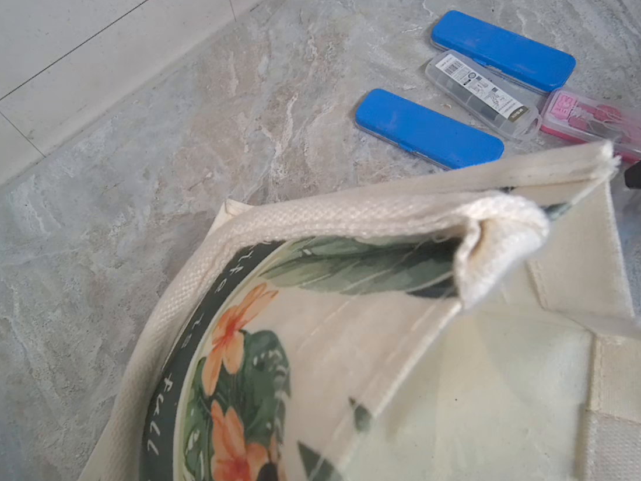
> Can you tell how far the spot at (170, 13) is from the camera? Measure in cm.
51
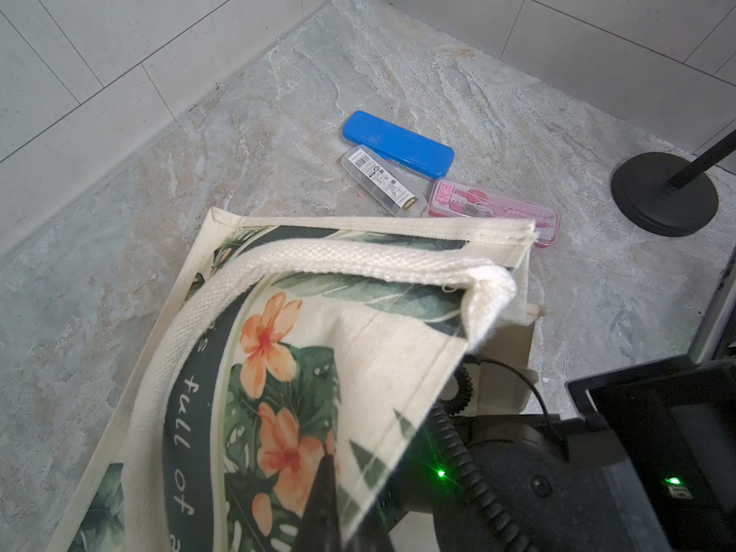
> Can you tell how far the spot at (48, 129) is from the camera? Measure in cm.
37
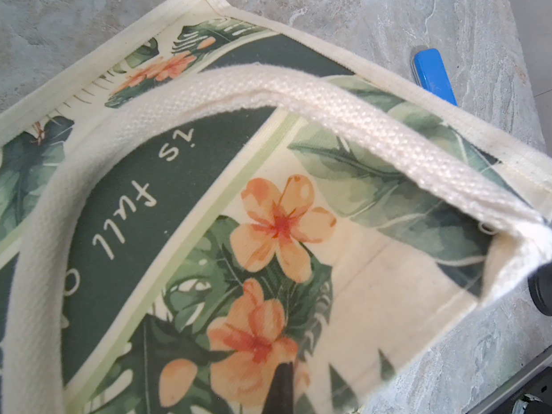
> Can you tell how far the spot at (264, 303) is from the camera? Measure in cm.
12
